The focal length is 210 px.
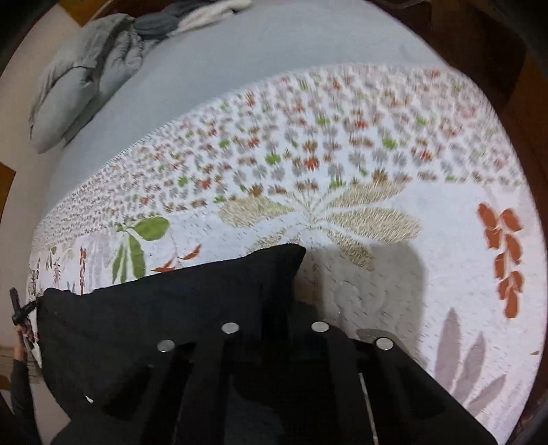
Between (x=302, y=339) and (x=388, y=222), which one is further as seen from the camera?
(x=388, y=222)

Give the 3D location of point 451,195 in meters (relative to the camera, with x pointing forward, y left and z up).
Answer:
(0.120, -0.141, 0.029)

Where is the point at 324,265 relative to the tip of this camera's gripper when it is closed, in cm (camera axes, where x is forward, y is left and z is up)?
(0.9, -3.3, 1.4)

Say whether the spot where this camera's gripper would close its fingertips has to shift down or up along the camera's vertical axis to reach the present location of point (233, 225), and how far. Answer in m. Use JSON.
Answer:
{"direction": "up", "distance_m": 0.043}

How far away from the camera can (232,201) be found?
178 millimetres

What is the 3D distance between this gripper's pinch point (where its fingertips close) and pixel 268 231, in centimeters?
4.8

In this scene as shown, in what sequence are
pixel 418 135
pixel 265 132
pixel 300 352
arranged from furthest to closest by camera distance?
pixel 265 132 > pixel 418 135 > pixel 300 352

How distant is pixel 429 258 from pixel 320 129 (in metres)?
0.14

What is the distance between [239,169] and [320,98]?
11.4cm

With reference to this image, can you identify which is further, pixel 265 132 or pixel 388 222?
pixel 265 132

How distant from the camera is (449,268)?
0.356 feet

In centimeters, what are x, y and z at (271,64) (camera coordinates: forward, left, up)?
(23.5, 0.3, 24.7)

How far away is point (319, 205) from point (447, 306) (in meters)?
0.12

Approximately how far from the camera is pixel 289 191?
0.534ft

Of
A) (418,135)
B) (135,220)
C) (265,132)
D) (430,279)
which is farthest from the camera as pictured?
(135,220)

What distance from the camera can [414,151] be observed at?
13.8 cm

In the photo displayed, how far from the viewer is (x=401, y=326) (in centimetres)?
10.9

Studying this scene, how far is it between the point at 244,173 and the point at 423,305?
0.18 metres

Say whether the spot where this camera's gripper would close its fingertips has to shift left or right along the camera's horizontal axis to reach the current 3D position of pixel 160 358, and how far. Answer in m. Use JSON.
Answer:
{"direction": "left", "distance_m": 0.044}

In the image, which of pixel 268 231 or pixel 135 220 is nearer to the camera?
pixel 268 231

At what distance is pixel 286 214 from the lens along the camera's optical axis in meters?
0.16

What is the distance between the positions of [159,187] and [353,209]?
0.22 m

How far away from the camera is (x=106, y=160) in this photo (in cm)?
34.6

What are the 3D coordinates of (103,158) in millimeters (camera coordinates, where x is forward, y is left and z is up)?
(357, 410, 178)

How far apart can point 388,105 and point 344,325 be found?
20.0 cm

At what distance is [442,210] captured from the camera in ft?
0.39

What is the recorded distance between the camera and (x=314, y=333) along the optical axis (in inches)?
3.07
